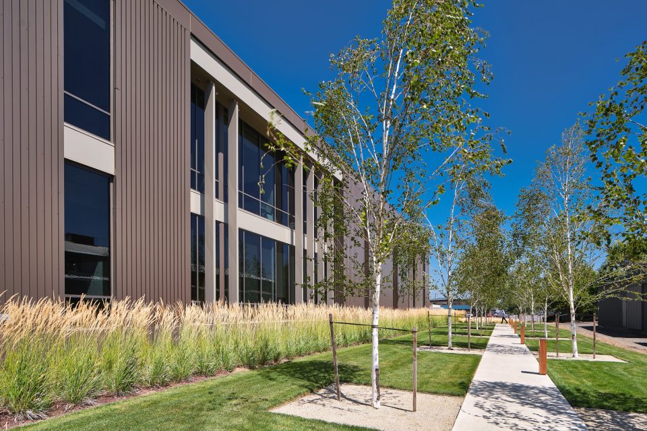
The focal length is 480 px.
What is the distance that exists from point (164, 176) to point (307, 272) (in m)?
13.3

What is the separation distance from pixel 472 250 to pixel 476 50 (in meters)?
12.3

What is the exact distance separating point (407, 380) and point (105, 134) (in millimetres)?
9483

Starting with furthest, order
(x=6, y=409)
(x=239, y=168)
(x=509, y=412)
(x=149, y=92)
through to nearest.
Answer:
(x=239, y=168) → (x=149, y=92) → (x=509, y=412) → (x=6, y=409)

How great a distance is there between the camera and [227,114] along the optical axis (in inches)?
758

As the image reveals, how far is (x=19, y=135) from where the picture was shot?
31.9ft

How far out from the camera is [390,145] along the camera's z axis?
29.4ft

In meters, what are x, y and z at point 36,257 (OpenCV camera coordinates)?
(-5.83, 0.85, 9.83)

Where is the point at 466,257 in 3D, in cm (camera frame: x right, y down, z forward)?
(561, 166, 1908)

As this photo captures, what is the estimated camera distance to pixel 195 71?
16391 millimetres

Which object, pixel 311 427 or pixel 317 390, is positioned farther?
pixel 317 390

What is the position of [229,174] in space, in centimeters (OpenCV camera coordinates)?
(-353, -153, 1819)

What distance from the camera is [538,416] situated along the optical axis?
25.5ft

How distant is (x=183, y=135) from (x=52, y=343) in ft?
27.9

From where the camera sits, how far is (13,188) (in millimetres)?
9500

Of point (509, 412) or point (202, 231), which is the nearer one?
point (509, 412)

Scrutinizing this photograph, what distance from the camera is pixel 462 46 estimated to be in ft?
27.7

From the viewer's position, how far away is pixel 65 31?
11.6 meters

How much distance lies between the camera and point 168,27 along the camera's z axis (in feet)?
47.5

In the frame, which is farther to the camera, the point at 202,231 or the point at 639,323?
the point at 639,323

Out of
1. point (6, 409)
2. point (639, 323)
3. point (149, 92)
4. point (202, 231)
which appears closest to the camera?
point (6, 409)

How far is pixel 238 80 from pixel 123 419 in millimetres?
14445

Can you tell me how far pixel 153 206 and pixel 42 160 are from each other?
3.49m
